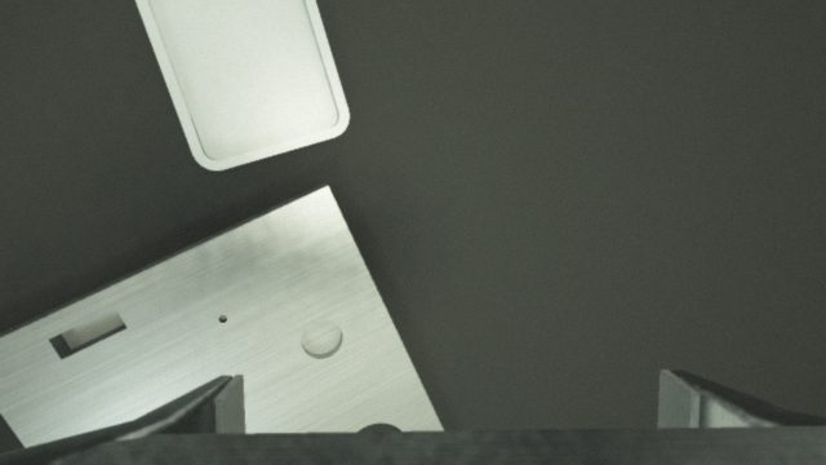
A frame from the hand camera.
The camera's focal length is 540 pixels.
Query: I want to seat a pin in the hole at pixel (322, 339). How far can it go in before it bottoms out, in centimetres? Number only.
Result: 0.8
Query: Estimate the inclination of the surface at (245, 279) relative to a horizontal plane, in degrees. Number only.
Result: 0
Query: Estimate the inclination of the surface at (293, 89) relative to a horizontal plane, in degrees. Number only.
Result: 0
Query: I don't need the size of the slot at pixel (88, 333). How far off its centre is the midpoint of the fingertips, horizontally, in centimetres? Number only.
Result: 13.3
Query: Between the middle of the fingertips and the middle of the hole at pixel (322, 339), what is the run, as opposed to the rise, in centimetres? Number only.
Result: 5.0
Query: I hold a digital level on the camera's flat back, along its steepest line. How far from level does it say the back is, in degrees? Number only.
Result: 18
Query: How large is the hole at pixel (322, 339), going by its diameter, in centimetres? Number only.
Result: 2.4
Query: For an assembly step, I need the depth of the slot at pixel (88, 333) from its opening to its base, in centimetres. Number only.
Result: 1.5
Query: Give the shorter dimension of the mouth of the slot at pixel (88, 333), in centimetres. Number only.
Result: 1.2
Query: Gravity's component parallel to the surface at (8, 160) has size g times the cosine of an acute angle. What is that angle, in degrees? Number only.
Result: 90
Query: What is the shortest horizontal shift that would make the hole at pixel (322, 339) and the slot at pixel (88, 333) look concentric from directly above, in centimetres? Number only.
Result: 11.8
